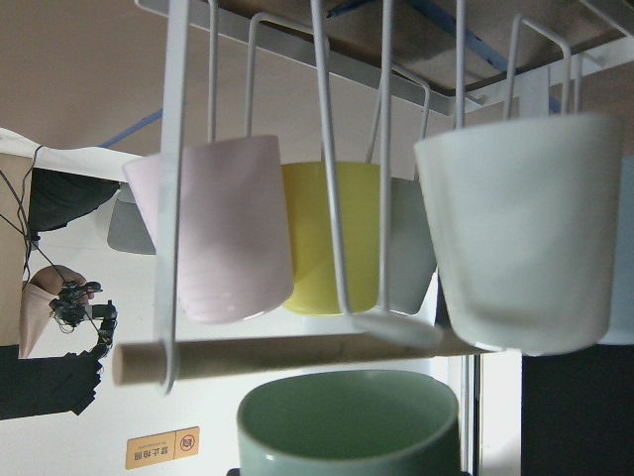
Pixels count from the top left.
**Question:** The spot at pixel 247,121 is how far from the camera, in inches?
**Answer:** ~8.9 in.

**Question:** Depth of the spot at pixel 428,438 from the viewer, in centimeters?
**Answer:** ~13.0 cm.

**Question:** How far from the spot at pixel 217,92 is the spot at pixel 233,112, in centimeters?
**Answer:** ~4.2 cm.

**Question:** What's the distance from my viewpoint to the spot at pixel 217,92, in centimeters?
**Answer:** ~34.7 cm.

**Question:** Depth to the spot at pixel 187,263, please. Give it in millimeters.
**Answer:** ~204 mm.

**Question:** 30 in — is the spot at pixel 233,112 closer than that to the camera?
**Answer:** Yes.

